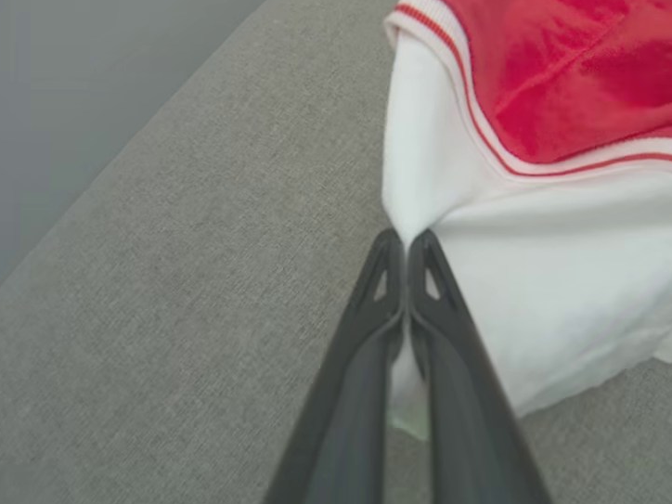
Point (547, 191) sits 13 cm from the camera.
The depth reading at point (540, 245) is 13 cm.
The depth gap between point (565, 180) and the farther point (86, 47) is 30 cm.
